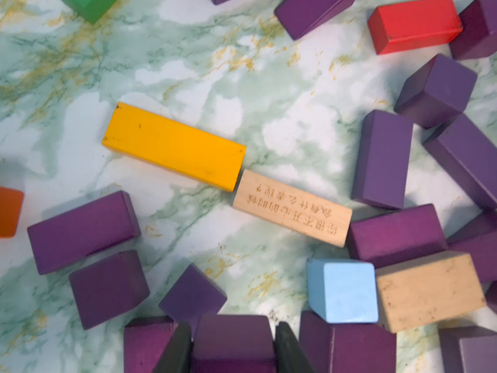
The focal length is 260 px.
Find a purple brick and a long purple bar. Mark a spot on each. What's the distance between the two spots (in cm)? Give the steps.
Purple brick: at (71, 236), depth ≈ 15.7 cm
Long purple bar: at (402, 236), depth ≈ 16.8 cm
Difference across the image ≈ 20.8 cm
Depth difference = 16.8 - 15.7 = 1.1 cm
Total distance = √(difference across the image² + depth difference²) = √(20.8² + 1.1²) = 20.8 cm
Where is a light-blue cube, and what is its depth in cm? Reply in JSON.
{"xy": [343, 300], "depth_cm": 14.5}
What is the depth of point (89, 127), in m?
0.18
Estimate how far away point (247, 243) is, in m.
0.18
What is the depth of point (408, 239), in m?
0.17
